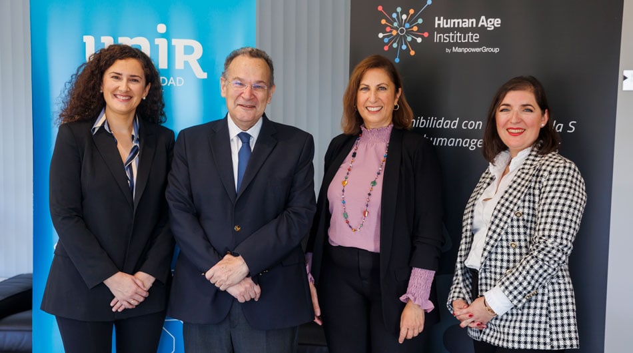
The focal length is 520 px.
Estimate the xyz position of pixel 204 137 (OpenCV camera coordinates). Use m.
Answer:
(-0.45, -0.16, 2.09)

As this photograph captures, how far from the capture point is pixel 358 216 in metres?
2.21

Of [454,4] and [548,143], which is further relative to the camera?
[454,4]

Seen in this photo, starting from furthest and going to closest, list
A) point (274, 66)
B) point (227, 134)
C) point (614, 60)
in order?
point (274, 66), point (614, 60), point (227, 134)

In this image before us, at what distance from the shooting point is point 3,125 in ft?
13.6

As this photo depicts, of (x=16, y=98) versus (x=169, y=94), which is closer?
(x=169, y=94)

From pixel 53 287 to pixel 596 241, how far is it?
2584mm

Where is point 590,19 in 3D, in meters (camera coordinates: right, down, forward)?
(1.40, -0.80, 2.65)

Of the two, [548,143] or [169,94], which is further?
[169,94]

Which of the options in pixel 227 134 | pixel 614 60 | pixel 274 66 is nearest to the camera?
pixel 227 134

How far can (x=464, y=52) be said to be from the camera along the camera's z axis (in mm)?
2822

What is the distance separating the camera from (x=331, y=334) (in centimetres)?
228

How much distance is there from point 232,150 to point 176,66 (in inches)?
34.0

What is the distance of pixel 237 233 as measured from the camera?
1.99 metres

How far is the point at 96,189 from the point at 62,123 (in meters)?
0.38

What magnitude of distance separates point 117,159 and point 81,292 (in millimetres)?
549

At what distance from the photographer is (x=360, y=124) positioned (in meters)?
2.49

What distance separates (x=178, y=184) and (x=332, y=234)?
27.2 inches

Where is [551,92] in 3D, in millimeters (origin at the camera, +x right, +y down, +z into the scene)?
(1228, -437, 2717)

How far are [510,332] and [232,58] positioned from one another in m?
1.51

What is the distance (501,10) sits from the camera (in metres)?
2.78

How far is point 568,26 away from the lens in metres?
2.68

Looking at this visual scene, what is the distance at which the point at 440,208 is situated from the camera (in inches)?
86.7
